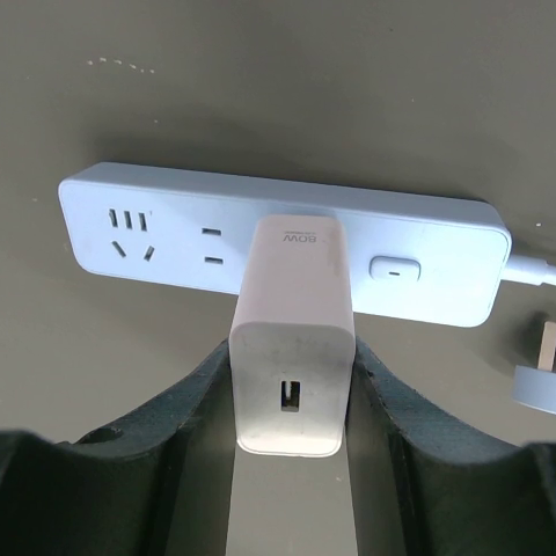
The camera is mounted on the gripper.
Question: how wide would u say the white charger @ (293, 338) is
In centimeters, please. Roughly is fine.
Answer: The white charger @ (293, 338): about 3 cm.

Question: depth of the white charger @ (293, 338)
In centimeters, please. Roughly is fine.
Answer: Estimated at 11 cm.

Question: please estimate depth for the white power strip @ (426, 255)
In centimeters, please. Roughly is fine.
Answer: About 16 cm from the camera.

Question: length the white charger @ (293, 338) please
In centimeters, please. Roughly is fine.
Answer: Around 7 cm, longest side.

